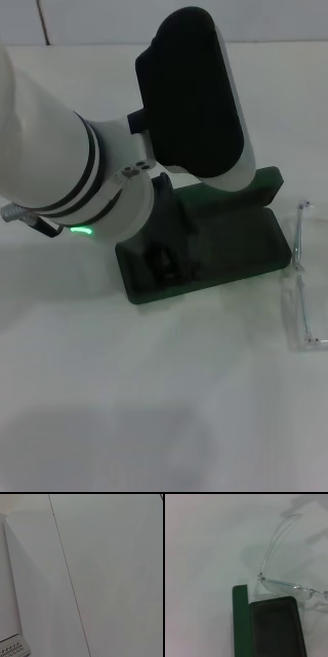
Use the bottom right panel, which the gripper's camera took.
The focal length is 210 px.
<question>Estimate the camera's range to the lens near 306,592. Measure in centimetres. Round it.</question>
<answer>Somewhere near 28 centimetres.</answer>
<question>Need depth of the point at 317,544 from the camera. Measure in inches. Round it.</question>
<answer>That's 12 inches.</answer>
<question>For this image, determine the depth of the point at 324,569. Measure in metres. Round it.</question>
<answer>About 0.28 metres.</answer>
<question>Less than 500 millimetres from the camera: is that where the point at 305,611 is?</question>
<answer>yes</answer>
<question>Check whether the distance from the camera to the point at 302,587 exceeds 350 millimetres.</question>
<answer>no</answer>
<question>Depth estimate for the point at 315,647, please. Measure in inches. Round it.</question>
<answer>Estimated at 10 inches.</answer>
